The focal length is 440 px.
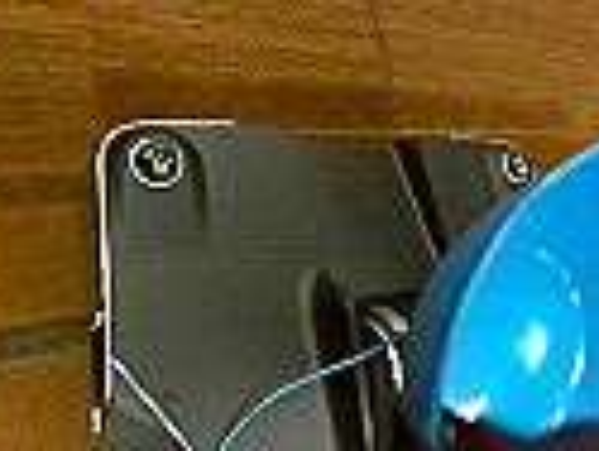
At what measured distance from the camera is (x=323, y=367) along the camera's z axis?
1.495 feet

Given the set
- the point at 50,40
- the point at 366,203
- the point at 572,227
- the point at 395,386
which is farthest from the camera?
the point at 50,40

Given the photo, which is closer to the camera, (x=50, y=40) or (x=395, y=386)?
(x=395, y=386)

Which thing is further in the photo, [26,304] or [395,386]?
[26,304]

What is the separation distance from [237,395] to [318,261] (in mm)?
165

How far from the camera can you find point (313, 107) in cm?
81.4

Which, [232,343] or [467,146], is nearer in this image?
[232,343]

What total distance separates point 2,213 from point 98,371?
391 mm

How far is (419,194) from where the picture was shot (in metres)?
0.629

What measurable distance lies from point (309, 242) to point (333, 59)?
1.838ft

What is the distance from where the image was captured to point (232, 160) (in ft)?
1.701

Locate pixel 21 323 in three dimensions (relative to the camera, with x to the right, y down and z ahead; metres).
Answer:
(-0.409, 0.146, 0.680)

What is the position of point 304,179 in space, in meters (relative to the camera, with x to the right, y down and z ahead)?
(0.007, -0.056, 0.535)

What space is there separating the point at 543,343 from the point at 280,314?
1.031 feet

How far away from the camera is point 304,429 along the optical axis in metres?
0.430

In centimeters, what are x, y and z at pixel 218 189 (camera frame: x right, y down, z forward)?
(-9.1, -4.1, 50.0)

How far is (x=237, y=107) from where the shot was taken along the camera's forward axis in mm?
842

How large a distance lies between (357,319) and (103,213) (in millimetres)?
276

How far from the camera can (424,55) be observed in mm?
929

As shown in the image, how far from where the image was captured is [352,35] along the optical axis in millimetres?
944

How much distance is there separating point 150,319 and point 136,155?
17.1 centimetres

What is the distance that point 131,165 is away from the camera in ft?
1.547

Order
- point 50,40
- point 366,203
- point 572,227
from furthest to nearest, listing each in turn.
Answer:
1. point 50,40
2. point 366,203
3. point 572,227
